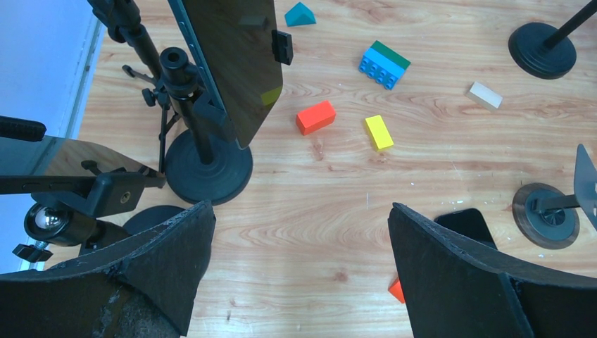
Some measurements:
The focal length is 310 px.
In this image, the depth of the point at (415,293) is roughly 116 mm.
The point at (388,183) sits 419 mm from the camera.
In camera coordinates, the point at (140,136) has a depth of 408 mm.
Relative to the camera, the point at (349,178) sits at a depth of 416 mm.
